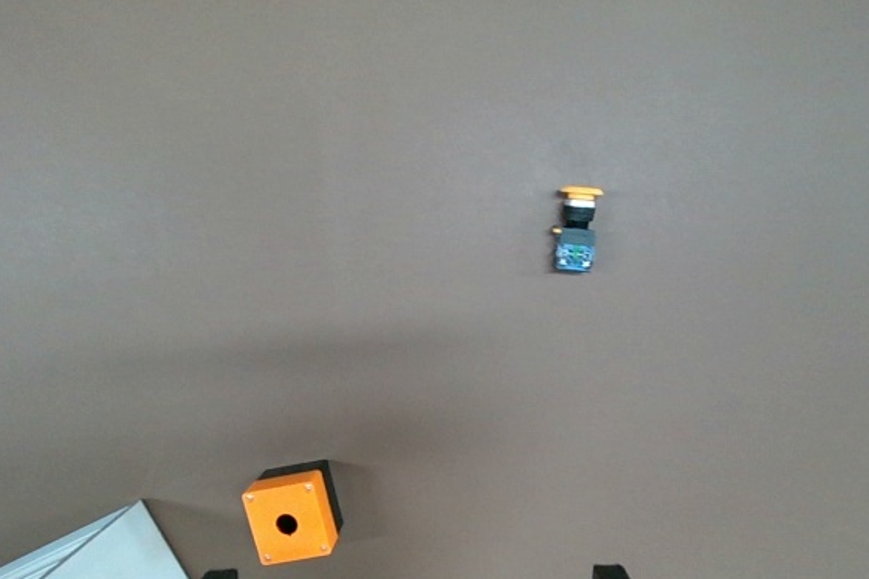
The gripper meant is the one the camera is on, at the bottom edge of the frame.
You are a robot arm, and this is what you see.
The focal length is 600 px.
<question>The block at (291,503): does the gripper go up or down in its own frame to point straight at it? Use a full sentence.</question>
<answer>In the gripper's own frame, the vertical direction toward the block at (291,503) is down.</answer>
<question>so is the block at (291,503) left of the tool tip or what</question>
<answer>yes</answer>
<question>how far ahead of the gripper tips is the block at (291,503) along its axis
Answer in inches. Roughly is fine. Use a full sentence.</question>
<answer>The block at (291,503) lies ahead of the gripper tips, along the gripper axis, by 16 inches.</answer>
